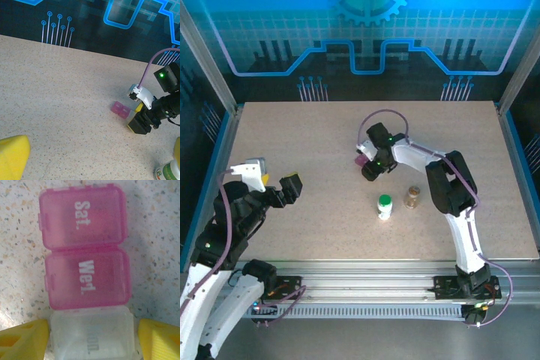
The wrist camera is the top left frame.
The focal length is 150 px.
- How far in front of the end effector tip, along its axis, is the box at (120, 109)?
A) 33 centimeters
B) 150 centimeters
C) 90 centimeters
D) 54 centimeters
- A) 33 centimeters
- Given the gripper's current pointing direction, how far ahead of the fingertips is the bottle at (168, 172)?
A) 15 centimeters
B) 27 centimeters
- A) 15 centimeters
- Which direction and how far sideways to align the fingertips with the box at (120, 109)?
A) right by 6 centimeters
B) left by 6 centimeters
- A) right by 6 centimeters
- Please say whether the bottle at (168, 172) lies to the right of the robot's hand.
A) Yes
B) No
- A) Yes
